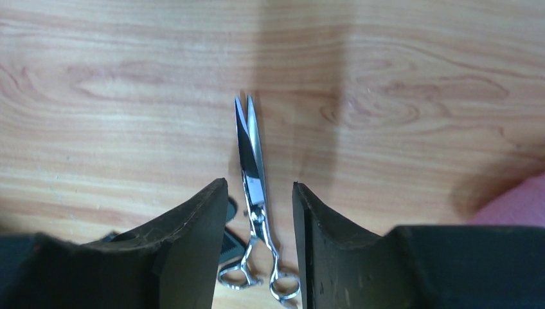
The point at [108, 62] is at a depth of 0.13 metres.
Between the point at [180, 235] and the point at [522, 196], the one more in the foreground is the point at [180, 235].
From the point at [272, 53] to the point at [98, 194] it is 0.14 metres.
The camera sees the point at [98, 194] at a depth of 0.18 metres.
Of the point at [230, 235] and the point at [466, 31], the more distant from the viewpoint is the point at [230, 235].
